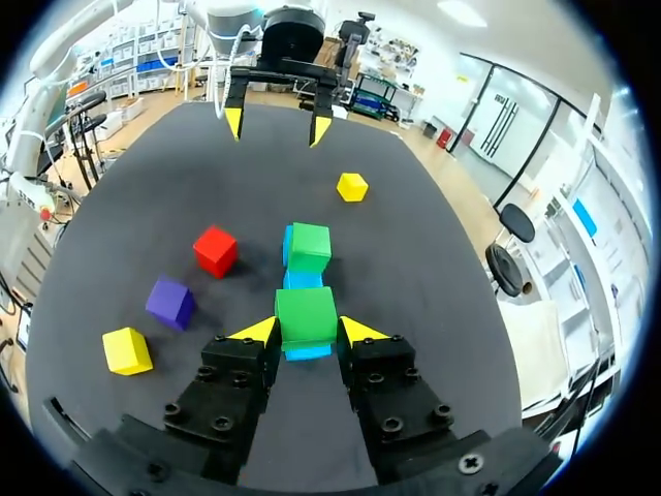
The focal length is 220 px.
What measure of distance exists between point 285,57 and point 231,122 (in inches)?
4.32

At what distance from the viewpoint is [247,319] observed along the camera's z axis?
0.174 meters

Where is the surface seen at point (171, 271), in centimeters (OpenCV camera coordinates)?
(-14.1, 3.1, 18.0)

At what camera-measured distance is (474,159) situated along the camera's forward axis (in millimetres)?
3201

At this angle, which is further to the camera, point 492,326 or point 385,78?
point 385,78

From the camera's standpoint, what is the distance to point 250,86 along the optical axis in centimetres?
300.6

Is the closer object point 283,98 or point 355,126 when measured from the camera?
point 355,126

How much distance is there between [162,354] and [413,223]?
364mm

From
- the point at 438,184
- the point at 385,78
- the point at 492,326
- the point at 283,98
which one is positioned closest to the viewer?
the point at 492,326

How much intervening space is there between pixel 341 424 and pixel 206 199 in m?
0.284

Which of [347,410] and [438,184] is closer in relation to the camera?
[347,410]

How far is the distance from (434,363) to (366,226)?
194 mm

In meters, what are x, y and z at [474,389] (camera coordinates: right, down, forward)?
(0.193, 0.182, 0.164)

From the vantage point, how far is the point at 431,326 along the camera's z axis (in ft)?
0.698

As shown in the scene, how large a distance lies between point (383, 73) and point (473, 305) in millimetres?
4751

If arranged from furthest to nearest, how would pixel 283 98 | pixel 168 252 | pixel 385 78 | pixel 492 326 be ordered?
pixel 385 78 → pixel 283 98 → pixel 492 326 → pixel 168 252

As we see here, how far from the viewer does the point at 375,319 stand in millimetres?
204

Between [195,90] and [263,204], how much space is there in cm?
418.7

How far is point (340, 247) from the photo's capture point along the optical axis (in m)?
0.254

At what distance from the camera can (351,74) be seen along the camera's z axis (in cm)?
288.4

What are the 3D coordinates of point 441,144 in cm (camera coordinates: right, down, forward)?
(266.4, -203.8, 374.7)

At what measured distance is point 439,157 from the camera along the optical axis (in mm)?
3174

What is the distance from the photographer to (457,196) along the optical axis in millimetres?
2349
